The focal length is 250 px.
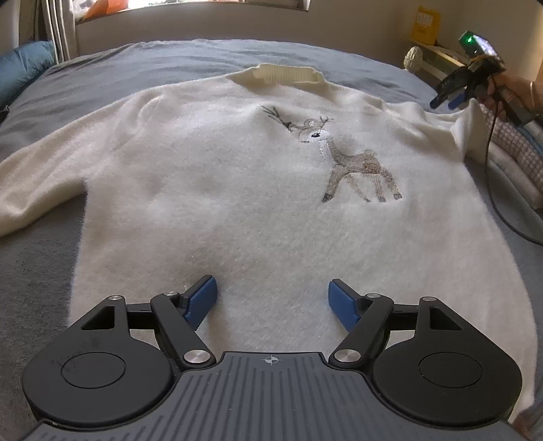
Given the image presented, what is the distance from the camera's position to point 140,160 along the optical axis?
22.0 cm

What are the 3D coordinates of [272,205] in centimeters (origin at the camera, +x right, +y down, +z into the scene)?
(0.0, -1.9, 21.3)

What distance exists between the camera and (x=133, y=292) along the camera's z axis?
0.482 feet

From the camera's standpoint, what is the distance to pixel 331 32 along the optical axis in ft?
3.986

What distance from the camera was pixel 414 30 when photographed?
3.702 feet

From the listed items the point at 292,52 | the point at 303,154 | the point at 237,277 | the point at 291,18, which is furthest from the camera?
the point at 291,18

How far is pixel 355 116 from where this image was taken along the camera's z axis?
357 mm

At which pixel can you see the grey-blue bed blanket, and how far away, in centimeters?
(101, 71), 42.8 centimeters

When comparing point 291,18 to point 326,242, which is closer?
point 326,242

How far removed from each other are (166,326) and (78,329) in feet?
0.106

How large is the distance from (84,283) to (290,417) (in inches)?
6.58

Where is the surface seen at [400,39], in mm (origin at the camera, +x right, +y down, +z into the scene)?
(882, -1291, 1230)

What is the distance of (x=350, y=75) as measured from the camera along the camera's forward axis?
543 millimetres

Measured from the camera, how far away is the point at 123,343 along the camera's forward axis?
0.060 meters

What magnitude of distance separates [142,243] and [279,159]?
0.153 m

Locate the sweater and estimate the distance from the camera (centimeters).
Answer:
[237, 203], 20.8 centimeters

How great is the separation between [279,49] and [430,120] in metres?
0.482

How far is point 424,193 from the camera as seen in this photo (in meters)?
0.263

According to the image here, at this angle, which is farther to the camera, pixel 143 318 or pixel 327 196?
pixel 327 196
